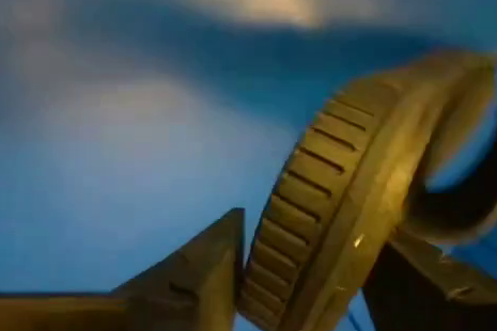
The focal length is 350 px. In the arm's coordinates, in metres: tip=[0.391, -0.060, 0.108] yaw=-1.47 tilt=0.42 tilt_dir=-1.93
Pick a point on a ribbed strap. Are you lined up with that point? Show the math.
Ribbed strap: at (341, 217)
Where the gripper would land: (217, 106)
Gap right in the image ≈ -0.005 m, ignoring height (the point only appears right of the landing spot because of the viewpoint)
Gap up in the image ≈ 0.026 m, ignoring height (the point only appears below the landing spot because of the viewpoint)
Image right, in the arm's axes = (cos(yaw), sin(yaw)) = (cos(-1.47), sin(-1.47)) = (0.101, -0.995)
Image up, in the arm's axes = (-sin(yaw), cos(yaw)) = (0.995, 0.101)
Move = gap right × image right + gap up × image up = -0.005 × (0.101, -0.995) + 0.026 × (0.995, 0.101) = (0.025, 0.008) m
New position = tip + move = (0.391, -0.060) + (0.025, 0.008) = (0.416, -0.052) m
Distance to move = √(0.025² + 0.008²) = 0.026 m
Lined up (within 0.02 m)? 0.026 ≥ 0.02, so no
